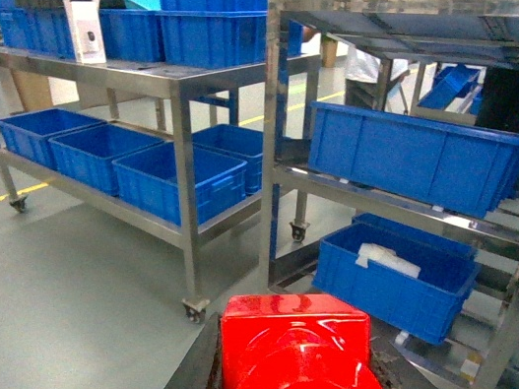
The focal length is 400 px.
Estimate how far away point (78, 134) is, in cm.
188.7
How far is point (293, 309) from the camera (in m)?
0.088
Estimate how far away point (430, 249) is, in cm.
131.8
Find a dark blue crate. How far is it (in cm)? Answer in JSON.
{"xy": [421, 305], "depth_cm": 109.0}
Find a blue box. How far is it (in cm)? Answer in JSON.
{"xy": [222, 185], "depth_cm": 142.3}
